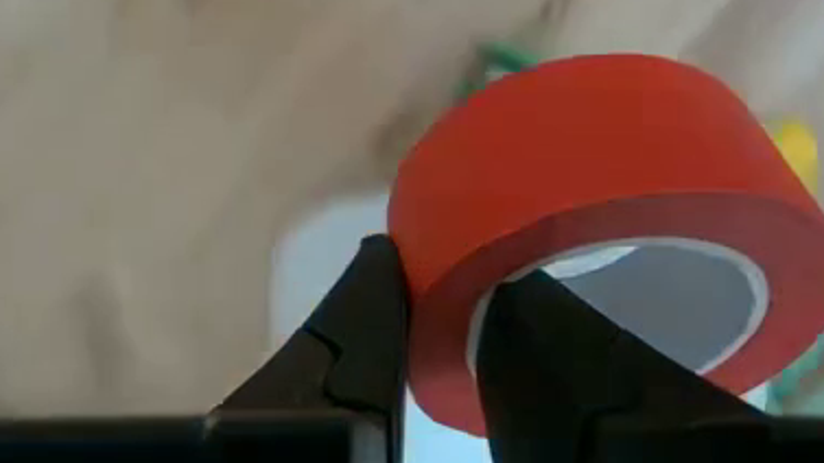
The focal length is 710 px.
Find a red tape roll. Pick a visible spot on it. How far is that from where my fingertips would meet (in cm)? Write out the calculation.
Where the fingertips would meet: pixel (434, 264), depth ≈ 11.0 cm
Red tape roll: pixel (604, 151), depth ≈ 8.2 cm
Forward = object depth - fingertip depth = 8.2 - 11.0 = -2.8 cm
Right of the fingertips ≈ 1.7 cm
Down from the fingertips ≈ -1.8 cm
Distance = sqrt(forward^2 + right^2 + down^2) = sqrt((-2.8)^2 + 1.7^2 + (-1.8)^2) = 3.7 cm
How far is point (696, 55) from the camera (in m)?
0.222
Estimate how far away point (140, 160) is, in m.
0.192
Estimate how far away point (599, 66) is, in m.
0.092
